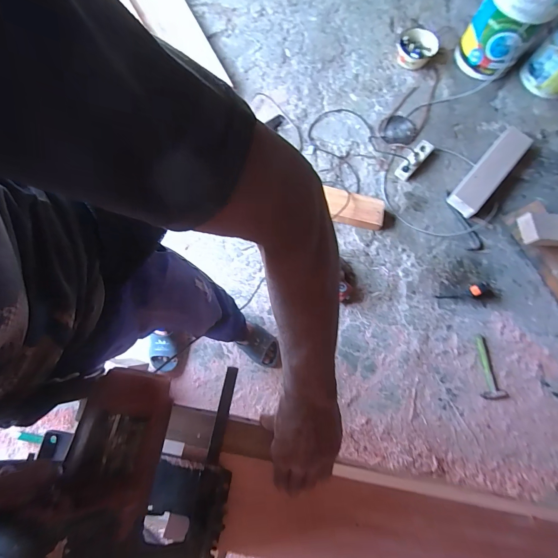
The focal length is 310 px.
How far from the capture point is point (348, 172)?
56.02 inches

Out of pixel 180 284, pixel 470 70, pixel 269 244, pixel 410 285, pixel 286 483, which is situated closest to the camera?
pixel 269 244

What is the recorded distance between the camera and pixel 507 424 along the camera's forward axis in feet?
3.783

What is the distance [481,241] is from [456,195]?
0.225 metres

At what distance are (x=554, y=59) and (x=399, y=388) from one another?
1.597 m

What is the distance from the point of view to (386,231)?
4.376 feet

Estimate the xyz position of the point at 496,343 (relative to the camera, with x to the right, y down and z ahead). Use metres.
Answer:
(0.858, 0.255, 1.223)

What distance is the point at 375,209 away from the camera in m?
1.297

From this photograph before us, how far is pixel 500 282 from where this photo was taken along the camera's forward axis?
1293 millimetres

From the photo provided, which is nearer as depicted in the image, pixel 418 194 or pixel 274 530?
pixel 274 530

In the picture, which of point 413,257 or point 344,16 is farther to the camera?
point 344,16

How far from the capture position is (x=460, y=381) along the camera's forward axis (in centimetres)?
120.0

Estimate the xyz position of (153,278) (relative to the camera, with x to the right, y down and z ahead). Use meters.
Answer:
(-0.196, -0.002, 0.485)

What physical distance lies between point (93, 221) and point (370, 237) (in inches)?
45.55

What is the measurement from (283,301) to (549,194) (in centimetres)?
168.8

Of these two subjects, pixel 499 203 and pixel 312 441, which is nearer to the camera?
pixel 312 441

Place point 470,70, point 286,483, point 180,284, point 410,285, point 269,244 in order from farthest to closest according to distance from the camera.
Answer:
point 470,70
point 410,285
point 180,284
point 286,483
point 269,244

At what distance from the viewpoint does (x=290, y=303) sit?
271mm

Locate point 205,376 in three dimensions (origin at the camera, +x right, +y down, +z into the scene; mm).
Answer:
(-280, 372, 1184)

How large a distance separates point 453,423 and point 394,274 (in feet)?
1.972

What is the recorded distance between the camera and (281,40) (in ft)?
5.218

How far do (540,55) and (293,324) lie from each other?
6.355 ft

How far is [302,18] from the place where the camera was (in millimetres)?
1594
